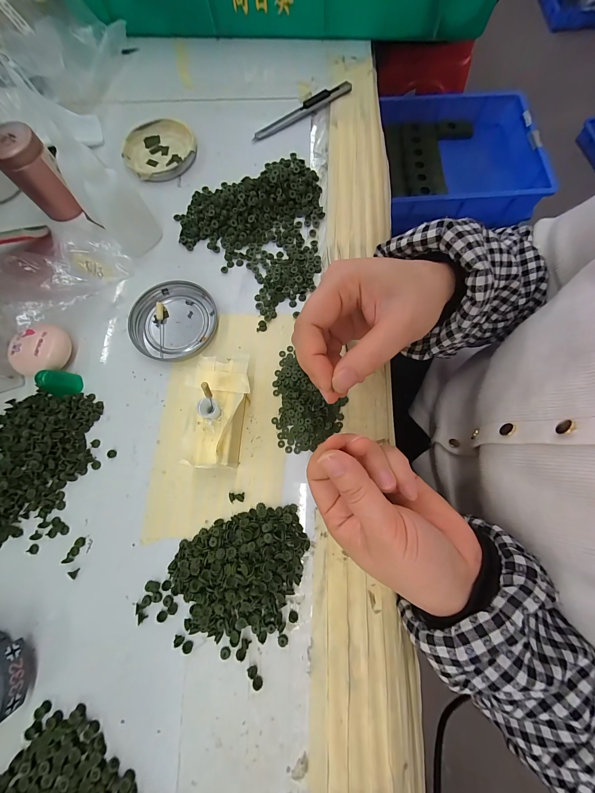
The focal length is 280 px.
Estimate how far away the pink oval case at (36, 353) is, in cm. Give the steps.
Edge pixels: (7, 350), (73, 350)
Real span ≈ 5.8 cm
Span in pixels = 73 - 7 = 66 px
Distance = focal length × real span / span in pixels = 280 × 5.8 / 66 = 24.6 cm
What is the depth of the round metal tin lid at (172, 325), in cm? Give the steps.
Edge pixels: (127, 320), (217, 320)
Real span ≈ 8.4 cm
Span in pixels = 217 - 127 = 90 px
Distance = focal length × real span / span in pixels = 280 × 8.4 / 90 = 26.1 cm
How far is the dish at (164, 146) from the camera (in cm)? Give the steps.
Edge pixels: (122, 151), (197, 151)
Real span ≈ 8.5 cm
Span in pixels = 197 - 122 = 75 px
Distance = focal length × real span / span in pixels = 280 × 8.5 / 75 = 31.7 cm
